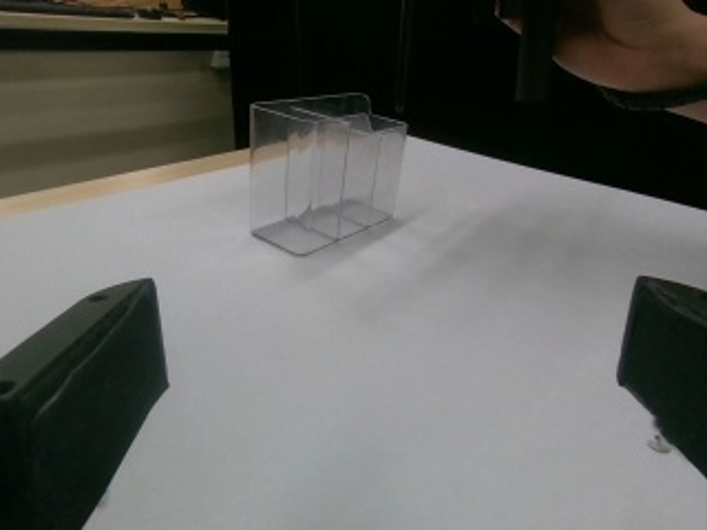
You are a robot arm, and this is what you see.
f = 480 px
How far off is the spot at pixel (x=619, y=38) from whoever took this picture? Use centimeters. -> Roughly 32.2 centimeters
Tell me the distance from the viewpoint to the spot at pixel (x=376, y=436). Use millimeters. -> Roughly 214 millimeters
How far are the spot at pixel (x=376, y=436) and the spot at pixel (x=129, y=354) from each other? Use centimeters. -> Roughly 15.9 centimeters
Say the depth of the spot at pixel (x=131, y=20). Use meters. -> Roughly 1.321 meters
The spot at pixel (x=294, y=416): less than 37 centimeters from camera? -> Yep
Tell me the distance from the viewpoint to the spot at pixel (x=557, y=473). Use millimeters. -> Roughly 207 millimeters
